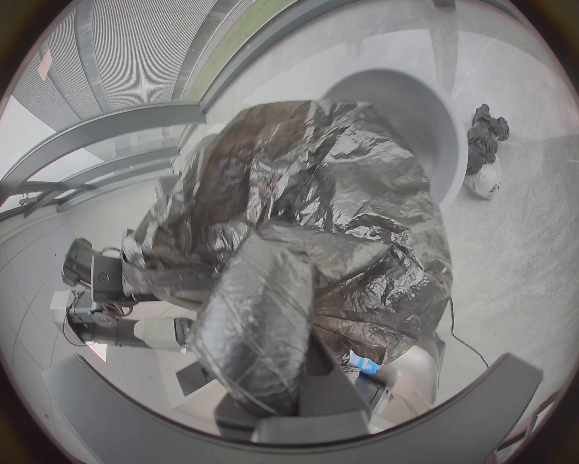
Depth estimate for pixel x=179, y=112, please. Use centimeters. 82.0 cm from the camera.
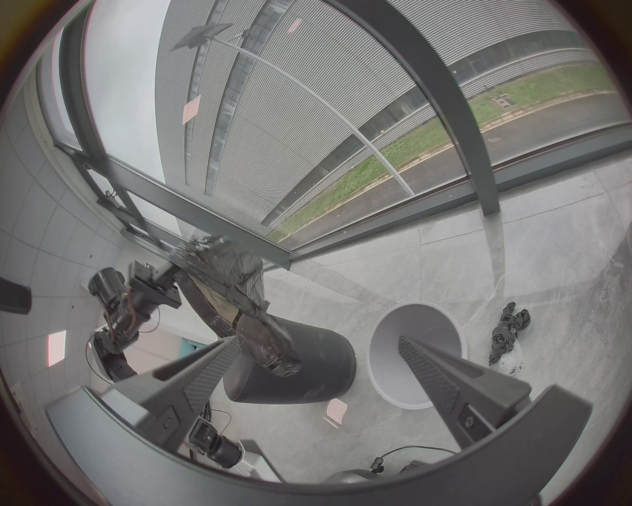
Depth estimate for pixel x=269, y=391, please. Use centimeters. 40.1 cm from the camera.
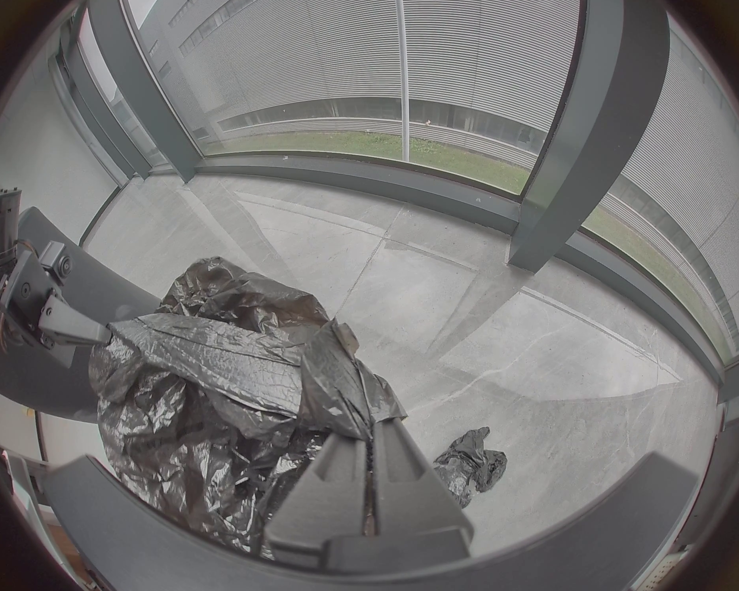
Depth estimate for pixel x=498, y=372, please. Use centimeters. 29.1 cm from the camera.
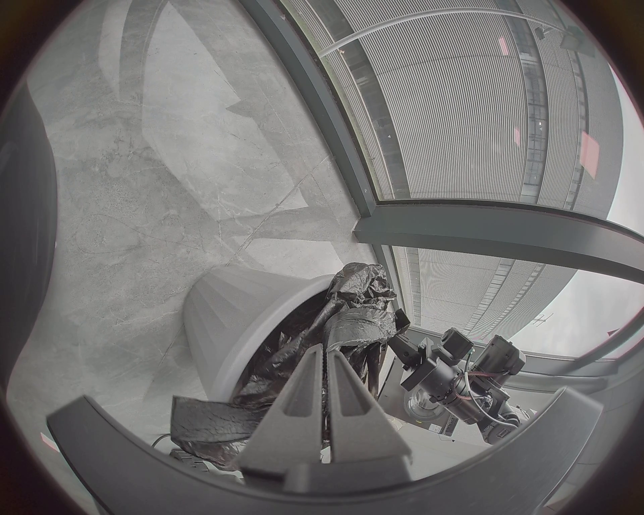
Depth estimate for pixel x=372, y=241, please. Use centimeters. 62.0 cm from the camera.
